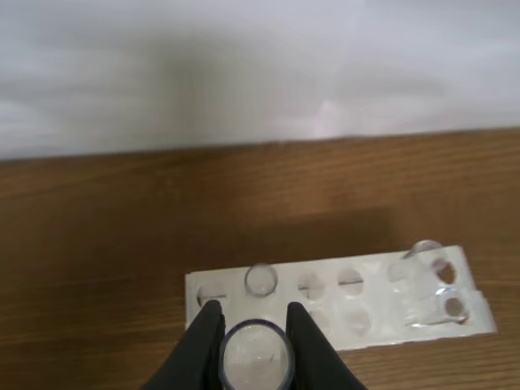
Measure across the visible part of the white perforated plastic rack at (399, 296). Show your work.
True size ≈ 5.1 cm
Edges: (333, 259), (343, 348)
Size in pixels = √((343 - 333)² + (348 - 259)²) = 90 px
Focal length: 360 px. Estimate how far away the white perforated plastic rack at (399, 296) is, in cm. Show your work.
Distance from the camera = focal length × true size / size in pixels = 360 × 5.1 / 90 = 20.4 cm
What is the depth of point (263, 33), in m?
0.259
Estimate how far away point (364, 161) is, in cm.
36.1
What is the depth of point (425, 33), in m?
0.271
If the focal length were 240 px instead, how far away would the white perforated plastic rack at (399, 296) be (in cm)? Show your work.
Distance from the camera = focal length × true size / size in pixels = 240 × 5.1 / 90 = 13.6 cm
